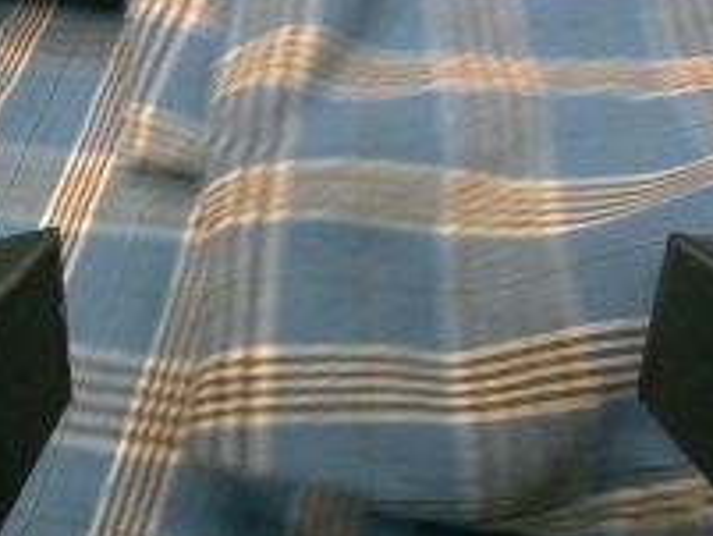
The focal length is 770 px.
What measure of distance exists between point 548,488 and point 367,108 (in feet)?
0.276

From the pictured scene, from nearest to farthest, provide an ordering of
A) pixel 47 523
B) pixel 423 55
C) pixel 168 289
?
pixel 47 523 < pixel 168 289 < pixel 423 55

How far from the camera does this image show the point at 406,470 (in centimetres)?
12.4

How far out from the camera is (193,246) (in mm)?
156

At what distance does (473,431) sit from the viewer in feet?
0.411

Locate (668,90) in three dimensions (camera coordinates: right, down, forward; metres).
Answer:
(0.066, -0.038, 0.171)

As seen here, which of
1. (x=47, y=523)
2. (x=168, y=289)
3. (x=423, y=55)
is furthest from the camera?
(x=423, y=55)

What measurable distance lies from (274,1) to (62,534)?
0.121 m

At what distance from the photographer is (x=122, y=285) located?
0.501 feet

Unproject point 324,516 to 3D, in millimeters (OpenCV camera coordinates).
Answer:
(-6, 42, 131)

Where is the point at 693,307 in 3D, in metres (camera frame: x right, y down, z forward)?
(0.038, 0.004, 0.093)

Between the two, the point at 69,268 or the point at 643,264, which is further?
the point at 69,268

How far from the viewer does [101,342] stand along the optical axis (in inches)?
5.77

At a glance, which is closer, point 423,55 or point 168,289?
point 168,289

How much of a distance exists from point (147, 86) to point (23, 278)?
0.106 metres

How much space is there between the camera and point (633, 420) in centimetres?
12.4

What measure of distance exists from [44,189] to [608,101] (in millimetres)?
124

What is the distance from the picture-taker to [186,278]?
154 mm

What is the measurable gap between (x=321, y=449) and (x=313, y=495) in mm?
13

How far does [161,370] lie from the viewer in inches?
5.64

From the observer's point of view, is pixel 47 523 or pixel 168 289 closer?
pixel 47 523

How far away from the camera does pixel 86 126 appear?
0.174 m

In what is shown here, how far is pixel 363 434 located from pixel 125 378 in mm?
48
